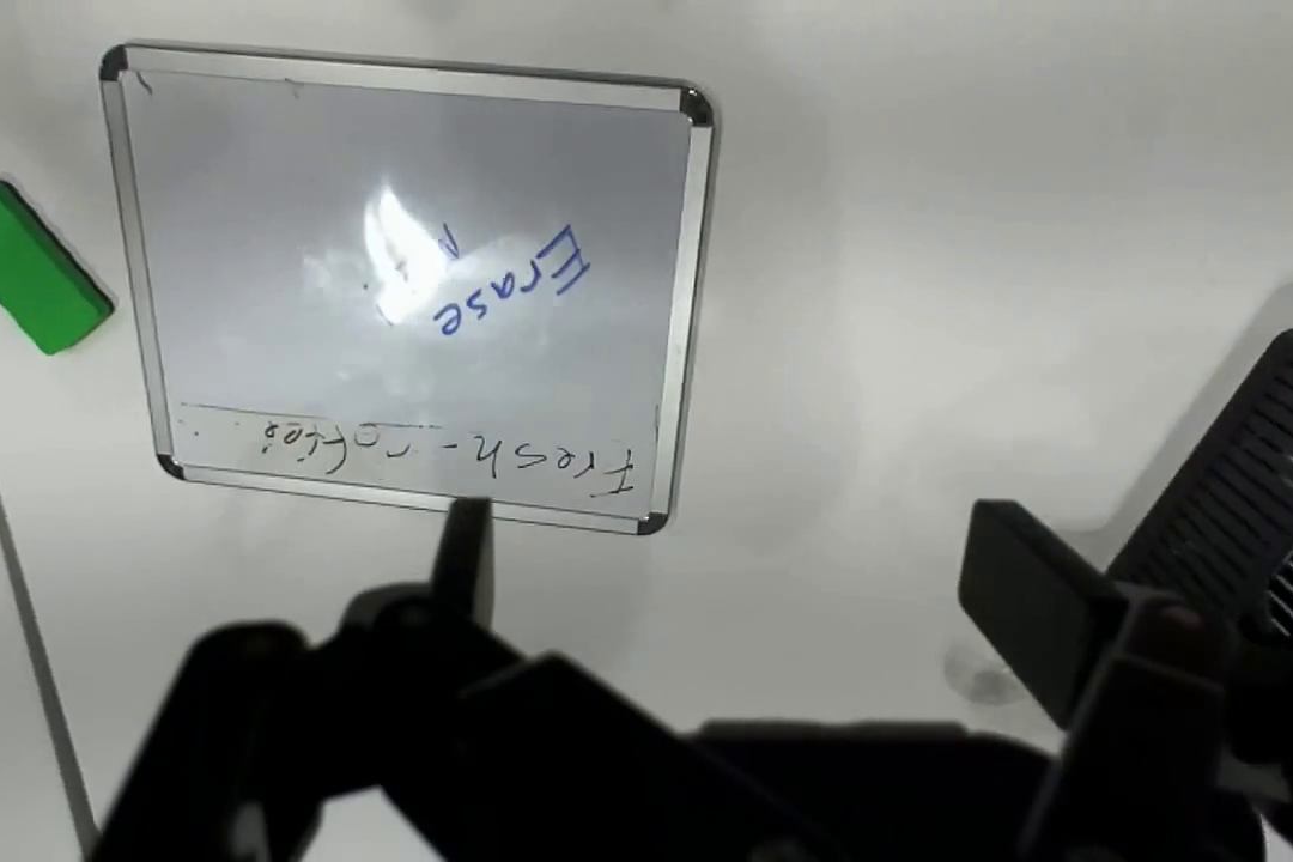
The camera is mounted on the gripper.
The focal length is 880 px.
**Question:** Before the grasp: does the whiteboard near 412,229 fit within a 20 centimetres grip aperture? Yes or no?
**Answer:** No.

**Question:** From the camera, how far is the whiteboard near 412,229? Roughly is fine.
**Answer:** Around 54 centimetres.

